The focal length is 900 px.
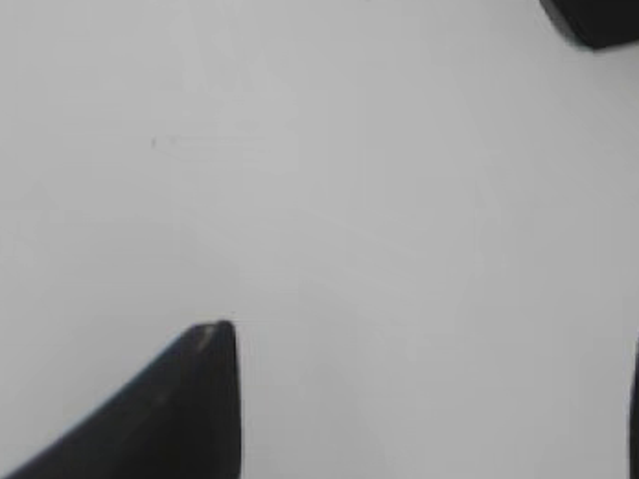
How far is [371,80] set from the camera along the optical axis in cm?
44.0

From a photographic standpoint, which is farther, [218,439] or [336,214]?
[336,214]

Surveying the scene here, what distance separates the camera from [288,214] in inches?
15.54

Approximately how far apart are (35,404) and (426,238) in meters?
0.161

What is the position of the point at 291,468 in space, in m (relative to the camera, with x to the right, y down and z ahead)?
(-0.009, 0.079, 0.328)

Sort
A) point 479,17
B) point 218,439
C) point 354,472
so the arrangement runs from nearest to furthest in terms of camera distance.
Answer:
point 218,439, point 354,472, point 479,17

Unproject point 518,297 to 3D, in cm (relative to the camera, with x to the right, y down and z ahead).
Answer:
(8.0, 2.4, 36.1)

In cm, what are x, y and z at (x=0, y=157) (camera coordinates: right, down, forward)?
(-14.2, -3.8, 42.6)

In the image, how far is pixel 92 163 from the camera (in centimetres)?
42.1

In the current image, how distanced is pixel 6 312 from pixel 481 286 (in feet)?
0.614

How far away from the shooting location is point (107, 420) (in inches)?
3.80

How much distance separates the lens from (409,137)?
0.416 m

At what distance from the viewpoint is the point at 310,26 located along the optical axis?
0.468m

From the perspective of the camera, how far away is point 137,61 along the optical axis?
0.460 m

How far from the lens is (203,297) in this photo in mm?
373

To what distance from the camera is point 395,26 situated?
1.520 feet

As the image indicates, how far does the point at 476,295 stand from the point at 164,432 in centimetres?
27.8

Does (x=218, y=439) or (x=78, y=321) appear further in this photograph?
(x=78, y=321)

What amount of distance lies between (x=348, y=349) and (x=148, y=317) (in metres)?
0.080

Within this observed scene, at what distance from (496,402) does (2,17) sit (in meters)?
0.327

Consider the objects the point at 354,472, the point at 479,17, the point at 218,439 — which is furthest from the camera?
the point at 479,17

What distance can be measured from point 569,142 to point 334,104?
114 millimetres

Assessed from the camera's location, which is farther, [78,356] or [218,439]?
[78,356]
